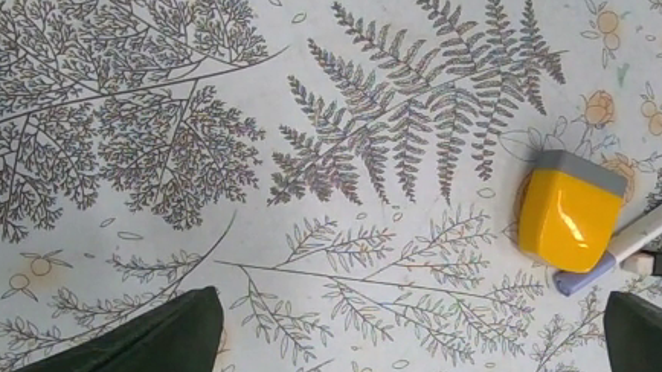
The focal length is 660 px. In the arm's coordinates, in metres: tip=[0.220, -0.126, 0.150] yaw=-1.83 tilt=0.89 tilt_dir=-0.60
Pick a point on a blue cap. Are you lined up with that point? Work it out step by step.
Blue cap: at (571, 281)
Where the gripper would land, going straight down: (285, 252)
Offset right in the image ≈ 0.139 m
Offset up in the image ≈ -0.018 m
Image right, in the arm's axes = (cos(yaw), sin(yaw)) = (cos(-1.83), sin(-1.83)) = (-0.256, -0.967)
Image up, in the arm's axes = (-sin(yaw), cos(yaw)) = (0.967, -0.256)
Move = offset right · image right + offset up · image up = 0.139 · (-0.256, -0.967) + (-0.018) · (0.967, -0.256) = (-0.053, -0.130) m
Target = tip + move = (0.220, -0.126) + (-0.053, -0.130) = (0.167, -0.256) m
Length of the move = √((-0.053)² + (-0.130)²) = 0.140 m
Lined up (within 0.02 m)? 0.140 ≥ 0.02, so no
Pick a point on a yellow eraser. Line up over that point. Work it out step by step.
Yellow eraser: at (571, 205)
Where the gripper would land, going straight down: (285, 252)
Offset right in the image ≈ 0.127 m
Offset up in the image ≈ 0.021 m
Image right, in the arm's axes = (cos(yaw), sin(yaw)) = (cos(-1.83), sin(-1.83)) = (-0.256, -0.967)
Image up, in the arm's axes = (-sin(yaw), cos(yaw)) = (0.967, -0.256)
Move = offset right · image right + offset up · image up = 0.127 · (-0.256, -0.967) + 0.021 · (0.967, -0.256) = (-0.012, -0.128) m
Target = tip + move = (0.220, -0.126) + (-0.012, -0.128) = (0.208, -0.254) m
Length of the move = √((-0.012)² + (-0.128)²) = 0.129 m
Lined up already (within 0.02 m)? 0.129 ≥ 0.02, so no
